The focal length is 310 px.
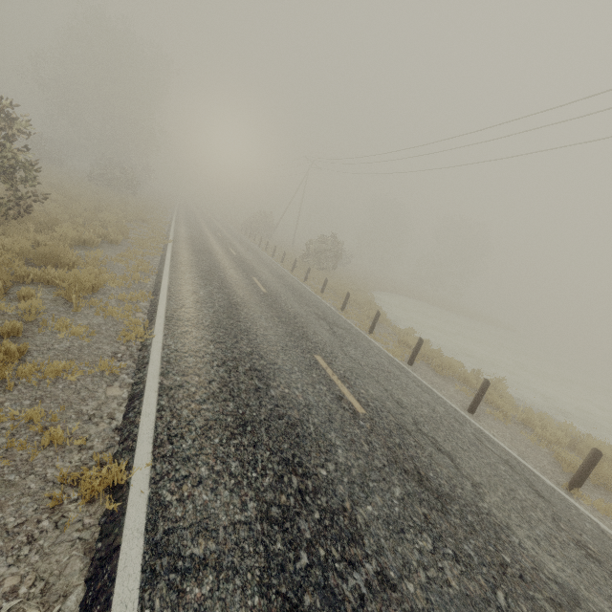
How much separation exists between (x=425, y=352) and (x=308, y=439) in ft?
29.0

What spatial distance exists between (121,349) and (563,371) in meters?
33.1

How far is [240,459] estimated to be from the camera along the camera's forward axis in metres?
3.75

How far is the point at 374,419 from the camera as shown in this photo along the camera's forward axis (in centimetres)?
568

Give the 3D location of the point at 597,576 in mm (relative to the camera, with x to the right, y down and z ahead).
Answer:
(3756, 3485, 3947)

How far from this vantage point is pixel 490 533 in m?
3.96

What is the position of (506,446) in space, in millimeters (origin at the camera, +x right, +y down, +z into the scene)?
(4698, 3285, 7176)

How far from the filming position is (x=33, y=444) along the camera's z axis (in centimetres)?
326

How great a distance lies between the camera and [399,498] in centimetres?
398

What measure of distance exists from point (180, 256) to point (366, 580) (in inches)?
509

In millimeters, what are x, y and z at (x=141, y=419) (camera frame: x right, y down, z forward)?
(-2108, 1448, 3910)

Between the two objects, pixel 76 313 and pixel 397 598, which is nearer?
pixel 397 598

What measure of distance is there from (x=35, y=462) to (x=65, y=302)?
4.34 metres

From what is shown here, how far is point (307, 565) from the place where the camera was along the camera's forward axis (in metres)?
2.82

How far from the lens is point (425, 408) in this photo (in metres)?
7.04

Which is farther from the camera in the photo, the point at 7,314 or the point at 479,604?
the point at 7,314

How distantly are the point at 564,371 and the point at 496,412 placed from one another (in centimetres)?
2451

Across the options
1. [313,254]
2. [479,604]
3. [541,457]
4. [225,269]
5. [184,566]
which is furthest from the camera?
[313,254]

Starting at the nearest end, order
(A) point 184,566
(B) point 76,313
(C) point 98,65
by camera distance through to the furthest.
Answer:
1. (A) point 184,566
2. (B) point 76,313
3. (C) point 98,65

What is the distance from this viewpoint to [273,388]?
5516 millimetres

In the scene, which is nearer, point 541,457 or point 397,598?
point 397,598
